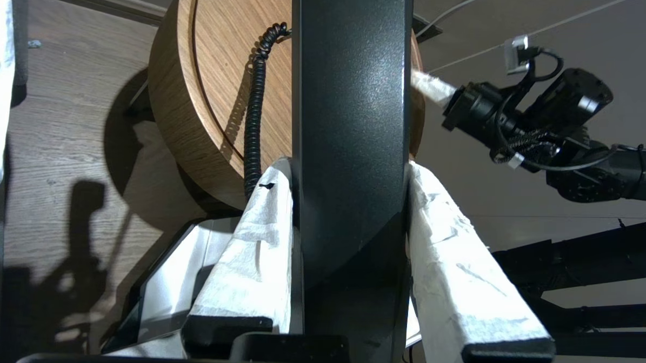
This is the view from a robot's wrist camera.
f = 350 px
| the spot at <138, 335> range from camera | 623 mm. |
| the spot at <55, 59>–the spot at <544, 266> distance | 1045 mm. |
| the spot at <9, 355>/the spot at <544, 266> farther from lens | The spot at <9, 355>. |
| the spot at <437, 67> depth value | 1237 mm. |
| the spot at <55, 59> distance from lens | 760 mm. |
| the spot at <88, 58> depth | 800 mm. |
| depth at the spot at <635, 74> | 772 mm. |
